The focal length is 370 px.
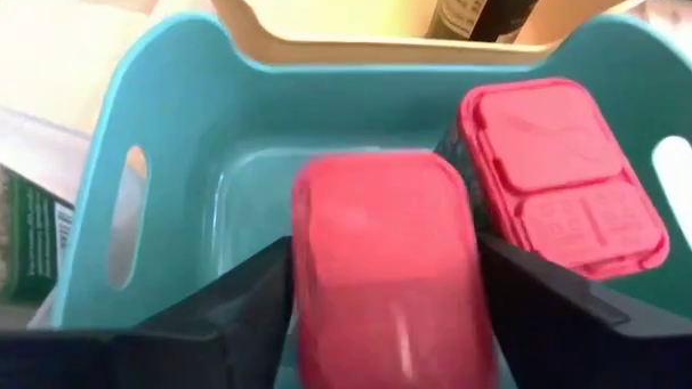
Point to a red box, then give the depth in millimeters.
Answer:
(387,261), 87 millimeters

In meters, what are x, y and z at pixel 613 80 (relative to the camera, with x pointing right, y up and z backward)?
(0.117, 0.050, -0.160)

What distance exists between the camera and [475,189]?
0.378 feet

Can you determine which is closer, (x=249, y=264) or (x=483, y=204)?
(x=249, y=264)

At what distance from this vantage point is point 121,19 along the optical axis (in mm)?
235

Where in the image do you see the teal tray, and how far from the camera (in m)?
(163,90), 0.134 m

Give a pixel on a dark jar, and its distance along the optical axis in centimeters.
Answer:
[482,15], 17.8 centimeters

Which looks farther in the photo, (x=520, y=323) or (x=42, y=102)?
(x=42, y=102)

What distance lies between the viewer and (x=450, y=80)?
0.174 metres

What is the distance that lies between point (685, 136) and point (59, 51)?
1.055ft

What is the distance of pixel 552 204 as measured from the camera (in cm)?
10.4

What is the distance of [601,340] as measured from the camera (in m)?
0.058

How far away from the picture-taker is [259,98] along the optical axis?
0.589 feet

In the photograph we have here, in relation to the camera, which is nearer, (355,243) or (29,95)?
(355,243)

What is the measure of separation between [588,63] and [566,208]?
0.324 ft

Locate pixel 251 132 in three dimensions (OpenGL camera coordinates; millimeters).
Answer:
(-49, 32, -193)

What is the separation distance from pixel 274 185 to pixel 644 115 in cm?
16.8

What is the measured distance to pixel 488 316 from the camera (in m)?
0.088

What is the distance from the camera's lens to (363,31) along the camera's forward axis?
9.30 inches

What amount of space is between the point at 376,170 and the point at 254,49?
0.342ft
